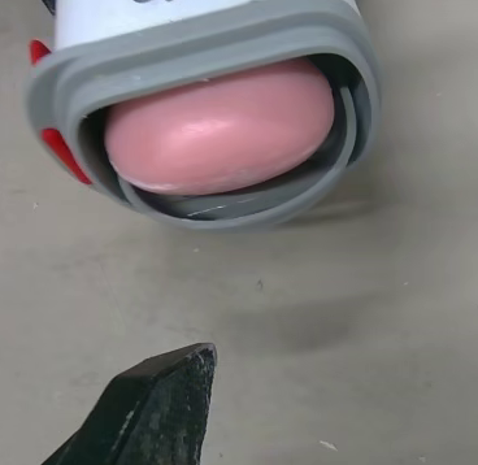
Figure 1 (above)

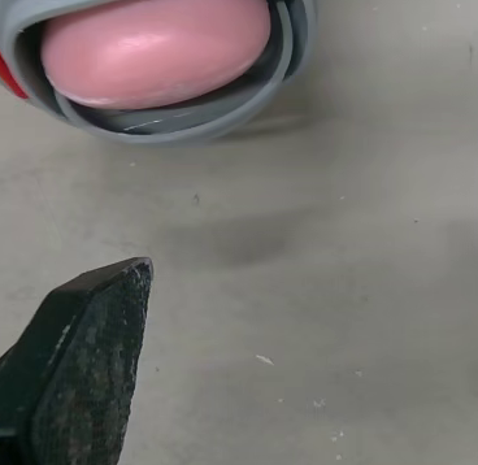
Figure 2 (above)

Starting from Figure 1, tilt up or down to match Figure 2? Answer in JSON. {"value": "down"}
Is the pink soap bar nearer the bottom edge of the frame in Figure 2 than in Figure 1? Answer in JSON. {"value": "no"}
